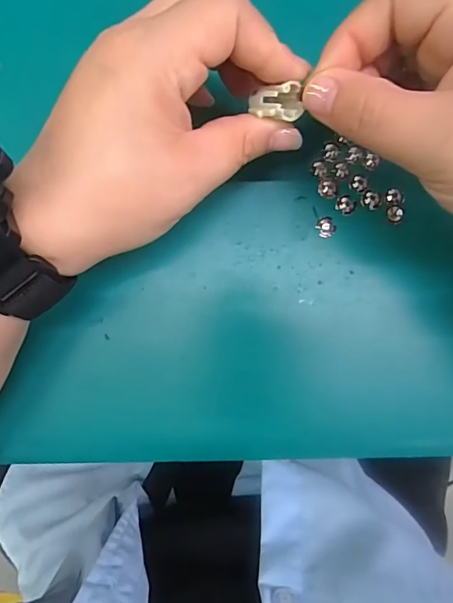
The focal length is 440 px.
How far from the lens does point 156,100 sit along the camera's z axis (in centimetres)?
14.7

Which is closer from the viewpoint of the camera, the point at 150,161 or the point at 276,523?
the point at 150,161

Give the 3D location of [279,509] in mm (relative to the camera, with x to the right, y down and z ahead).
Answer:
(30, 118, 252)

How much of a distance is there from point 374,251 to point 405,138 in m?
0.09

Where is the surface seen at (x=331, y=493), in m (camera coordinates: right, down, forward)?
(0.060, 0.111, 0.256)

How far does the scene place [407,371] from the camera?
0.767 feet

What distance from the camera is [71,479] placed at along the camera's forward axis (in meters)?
0.41

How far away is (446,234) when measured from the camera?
225mm

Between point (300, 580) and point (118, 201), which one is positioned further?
point (300, 580)

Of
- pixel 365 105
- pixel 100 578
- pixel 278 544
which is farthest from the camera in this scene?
pixel 278 544

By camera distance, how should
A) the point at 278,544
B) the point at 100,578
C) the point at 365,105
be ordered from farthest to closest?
1. the point at 278,544
2. the point at 100,578
3. the point at 365,105

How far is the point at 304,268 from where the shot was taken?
231 mm

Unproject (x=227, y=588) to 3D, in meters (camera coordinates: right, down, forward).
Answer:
(0.001, 0.140, 0.217)

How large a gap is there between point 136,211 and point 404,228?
143mm

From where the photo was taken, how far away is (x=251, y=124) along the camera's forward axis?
17.7 cm

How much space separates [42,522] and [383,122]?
429 mm

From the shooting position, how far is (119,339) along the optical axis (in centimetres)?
23.0

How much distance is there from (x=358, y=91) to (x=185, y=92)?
0.06 meters

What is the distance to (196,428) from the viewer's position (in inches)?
9.55

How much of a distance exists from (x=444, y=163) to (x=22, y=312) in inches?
6.34

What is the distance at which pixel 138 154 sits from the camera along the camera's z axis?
0.15 m

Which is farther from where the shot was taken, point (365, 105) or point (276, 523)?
point (276, 523)

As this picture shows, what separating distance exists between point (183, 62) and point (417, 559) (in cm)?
24.1
